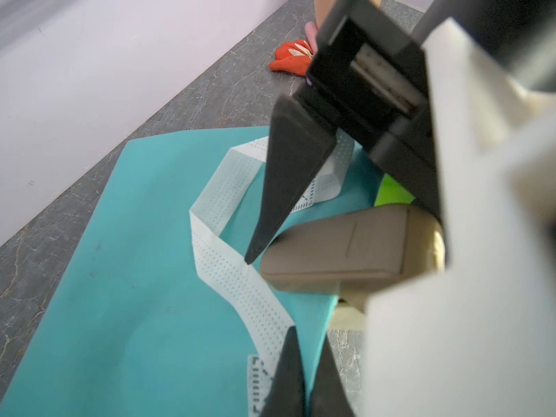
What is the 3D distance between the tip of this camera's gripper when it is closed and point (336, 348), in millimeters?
237

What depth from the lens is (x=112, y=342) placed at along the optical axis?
149 mm

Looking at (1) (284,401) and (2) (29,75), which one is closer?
(1) (284,401)

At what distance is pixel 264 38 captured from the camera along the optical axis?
50.1 cm

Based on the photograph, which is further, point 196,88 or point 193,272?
point 196,88

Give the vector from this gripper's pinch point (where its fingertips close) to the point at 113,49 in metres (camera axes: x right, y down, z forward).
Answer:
(-0.249, -0.268, 0.271)

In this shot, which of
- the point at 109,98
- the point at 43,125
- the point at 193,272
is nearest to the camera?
the point at 193,272

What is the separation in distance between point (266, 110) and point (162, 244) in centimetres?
33.5

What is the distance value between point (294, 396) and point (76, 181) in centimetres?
49.9

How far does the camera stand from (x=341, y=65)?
0.068 meters

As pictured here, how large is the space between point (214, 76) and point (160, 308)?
450 mm

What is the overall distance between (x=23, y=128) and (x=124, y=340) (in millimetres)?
360

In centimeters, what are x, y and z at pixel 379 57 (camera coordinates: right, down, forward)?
(2.8, -3.9, 6.2)

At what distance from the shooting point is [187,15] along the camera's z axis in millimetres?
412

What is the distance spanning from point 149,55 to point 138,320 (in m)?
0.411

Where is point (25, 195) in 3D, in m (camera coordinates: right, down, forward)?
(-0.373, -0.018, 0.388)

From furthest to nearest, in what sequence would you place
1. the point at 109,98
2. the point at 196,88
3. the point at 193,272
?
1. the point at 196,88
2. the point at 109,98
3. the point at 193,272

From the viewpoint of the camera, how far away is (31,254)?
386 millimetres

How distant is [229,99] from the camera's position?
0.451 meters

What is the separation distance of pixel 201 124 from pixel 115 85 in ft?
0.429

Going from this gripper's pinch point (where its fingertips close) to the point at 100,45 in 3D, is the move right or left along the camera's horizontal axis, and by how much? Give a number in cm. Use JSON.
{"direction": "left", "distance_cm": 25.7}

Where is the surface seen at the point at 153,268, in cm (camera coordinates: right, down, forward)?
(-7.8, 3.6, 15.9)

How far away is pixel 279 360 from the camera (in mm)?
77

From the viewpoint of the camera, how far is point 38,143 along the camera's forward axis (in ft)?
1.197

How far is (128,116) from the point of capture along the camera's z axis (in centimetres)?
43.1

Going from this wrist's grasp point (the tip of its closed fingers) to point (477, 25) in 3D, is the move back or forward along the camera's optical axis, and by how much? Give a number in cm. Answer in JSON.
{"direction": "back", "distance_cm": 4.6}
